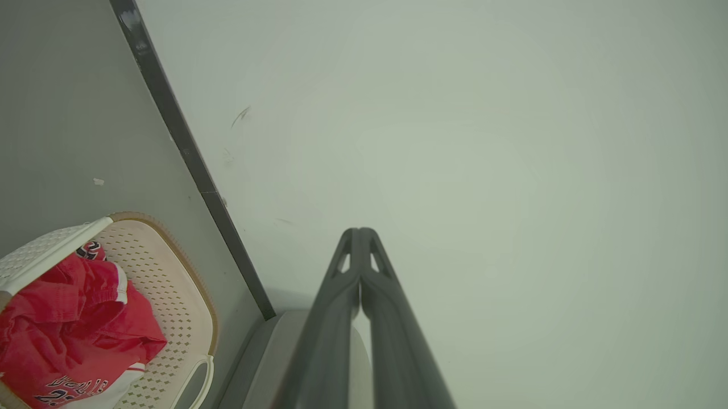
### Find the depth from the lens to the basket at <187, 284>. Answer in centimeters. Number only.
43.4

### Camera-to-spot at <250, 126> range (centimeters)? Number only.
54.7

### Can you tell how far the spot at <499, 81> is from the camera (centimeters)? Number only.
45.1

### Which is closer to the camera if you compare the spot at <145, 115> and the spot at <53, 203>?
spot at <53, 203>

